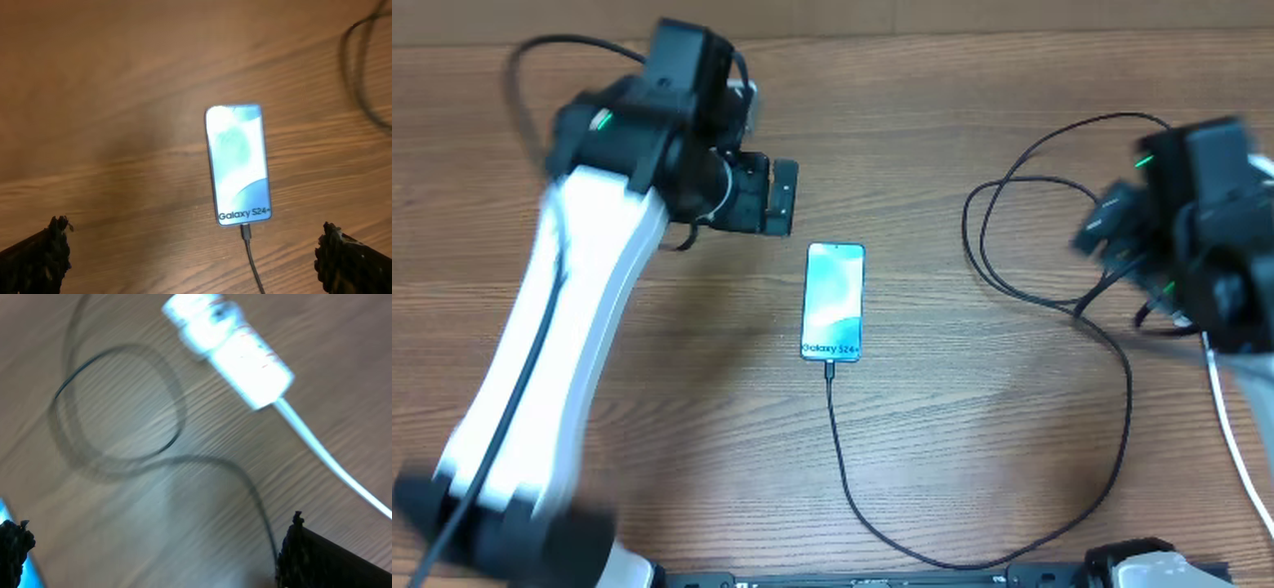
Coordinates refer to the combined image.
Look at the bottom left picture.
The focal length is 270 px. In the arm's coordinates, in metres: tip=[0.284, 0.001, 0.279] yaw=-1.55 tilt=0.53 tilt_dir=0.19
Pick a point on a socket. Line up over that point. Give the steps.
Socket: at (237, 350)
Where the gripper would land: (178, 482)
Gap right in the image ≈ 0.083 m
Gap up in the image ≈ 0.182 m
Image right, in the arm's axes = (cos(yaw), sin(yaw)) = (cos(-1.55), sin(-1.55)) = (0.021, -1.000)
Image up, in the arm's axes = (-sin(yaw), cos(yaw)) = (1.000, 0.021)
Move = gap right × image right + gap up × image up = 0.083 × (0.021, -1.000) + 0.182 × (1.000, 0.021) = (0.184, -0.079) m
New position = tip + move = (0.284, 0.001) + (0.184, -0.079) = (0.468, -0.078) m
Distance to move = √(0.184² + (-0.079)²) = 0.200 m
Lined up before the move (within 0.02 m)? 0.200 ≥ 0.02, so no
